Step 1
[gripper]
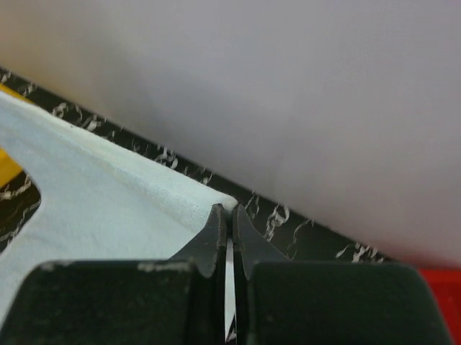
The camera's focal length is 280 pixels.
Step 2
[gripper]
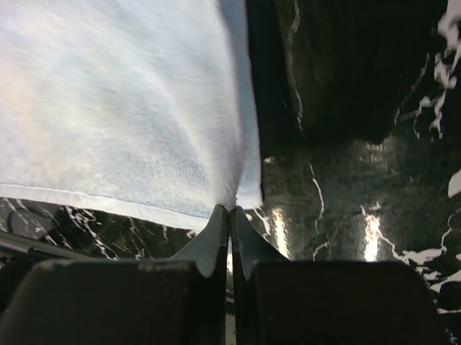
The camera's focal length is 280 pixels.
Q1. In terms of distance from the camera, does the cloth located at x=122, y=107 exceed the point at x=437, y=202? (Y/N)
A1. Y.

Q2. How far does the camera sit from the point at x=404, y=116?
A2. ~13.0 cm.

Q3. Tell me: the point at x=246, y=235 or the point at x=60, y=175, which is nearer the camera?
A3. The point at x=246, y=235.

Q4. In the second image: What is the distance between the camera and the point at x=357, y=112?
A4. ~13.8 cm.

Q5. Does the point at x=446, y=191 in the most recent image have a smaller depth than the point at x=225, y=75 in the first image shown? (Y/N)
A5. Y.

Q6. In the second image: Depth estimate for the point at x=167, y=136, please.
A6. ~17.4 cm.

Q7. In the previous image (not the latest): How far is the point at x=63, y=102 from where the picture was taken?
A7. ~54.4 cm.

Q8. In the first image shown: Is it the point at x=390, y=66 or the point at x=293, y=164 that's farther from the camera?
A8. The point at x=293, y=164.

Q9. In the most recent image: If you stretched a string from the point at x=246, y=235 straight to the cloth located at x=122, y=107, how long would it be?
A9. ~12.3 cm.

